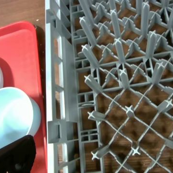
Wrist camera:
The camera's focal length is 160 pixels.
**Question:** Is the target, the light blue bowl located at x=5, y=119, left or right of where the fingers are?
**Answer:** Left

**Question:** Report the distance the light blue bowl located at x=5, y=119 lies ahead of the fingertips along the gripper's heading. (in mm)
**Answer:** 191 mm

